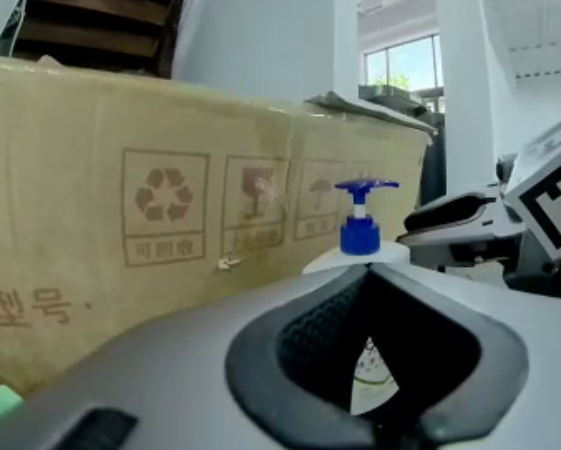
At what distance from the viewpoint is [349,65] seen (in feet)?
1.704

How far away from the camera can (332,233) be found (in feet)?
0.817

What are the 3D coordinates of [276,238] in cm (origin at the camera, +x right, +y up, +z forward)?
(-0.3, -1.1, 21.2)

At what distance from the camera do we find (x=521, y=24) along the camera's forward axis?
1.564 meters

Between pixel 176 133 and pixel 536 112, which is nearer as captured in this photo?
pixel 176 133

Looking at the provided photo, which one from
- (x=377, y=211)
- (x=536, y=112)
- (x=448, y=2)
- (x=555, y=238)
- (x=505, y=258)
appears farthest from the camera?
(x=536, y=112)

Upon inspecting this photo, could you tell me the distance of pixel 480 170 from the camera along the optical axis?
93.4 cm

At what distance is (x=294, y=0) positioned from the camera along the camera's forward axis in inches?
21.88

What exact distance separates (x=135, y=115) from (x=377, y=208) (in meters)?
0.252

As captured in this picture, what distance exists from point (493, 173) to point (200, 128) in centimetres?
127.7

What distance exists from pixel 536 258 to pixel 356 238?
0.150 metres

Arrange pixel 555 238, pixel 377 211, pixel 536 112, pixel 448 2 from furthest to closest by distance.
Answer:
pixel 536 112 → pixel 448 2 → pixel 377 211 → pixel 555 238

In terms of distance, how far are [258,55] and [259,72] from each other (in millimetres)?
68

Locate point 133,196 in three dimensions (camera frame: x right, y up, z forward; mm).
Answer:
(-87, 12, 149)

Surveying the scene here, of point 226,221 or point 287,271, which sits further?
point 287,271

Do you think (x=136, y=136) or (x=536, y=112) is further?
(x=536, y=112)

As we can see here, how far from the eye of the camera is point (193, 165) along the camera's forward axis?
6.30 inches

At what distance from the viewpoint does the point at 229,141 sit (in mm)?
166

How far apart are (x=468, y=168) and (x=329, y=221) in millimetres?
1156

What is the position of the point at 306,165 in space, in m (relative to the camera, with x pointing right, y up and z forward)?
(0.020, 0.048, 0.204)

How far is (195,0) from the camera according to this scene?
1.308 meters

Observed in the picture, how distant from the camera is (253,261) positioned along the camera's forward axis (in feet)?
0.680

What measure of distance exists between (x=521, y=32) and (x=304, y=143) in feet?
14.653
